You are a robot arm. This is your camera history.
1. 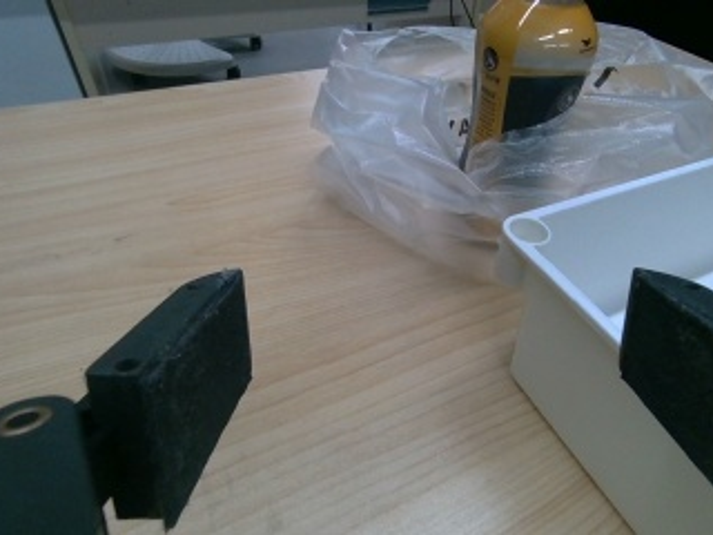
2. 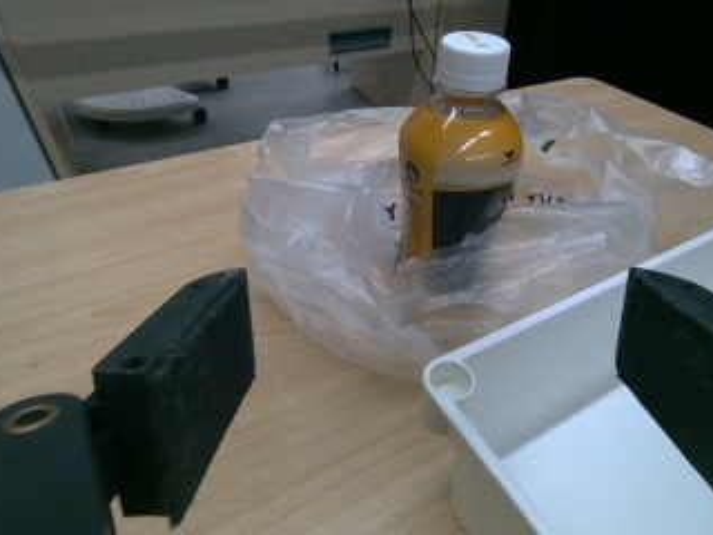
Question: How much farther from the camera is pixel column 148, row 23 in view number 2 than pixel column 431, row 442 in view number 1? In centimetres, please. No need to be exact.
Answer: 101 centimetres

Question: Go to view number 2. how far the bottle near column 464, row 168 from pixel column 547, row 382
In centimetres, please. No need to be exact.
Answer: 11 centimetres

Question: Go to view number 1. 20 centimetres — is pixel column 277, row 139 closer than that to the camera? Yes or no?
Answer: No

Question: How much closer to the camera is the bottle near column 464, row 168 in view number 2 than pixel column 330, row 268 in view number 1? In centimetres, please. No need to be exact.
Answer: 7 centimetres

